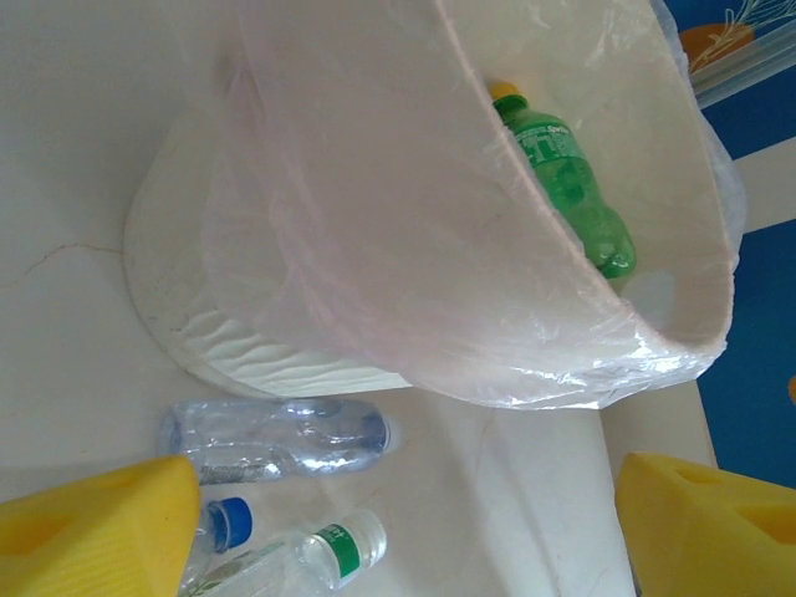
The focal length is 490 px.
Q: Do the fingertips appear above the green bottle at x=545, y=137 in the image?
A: no
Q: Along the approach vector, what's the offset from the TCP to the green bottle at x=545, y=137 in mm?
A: 233 mm
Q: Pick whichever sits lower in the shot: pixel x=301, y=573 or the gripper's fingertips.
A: pixel x=301, y=573
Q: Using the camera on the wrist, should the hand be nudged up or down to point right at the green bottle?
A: up
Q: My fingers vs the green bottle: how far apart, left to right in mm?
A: 84 mm to the right
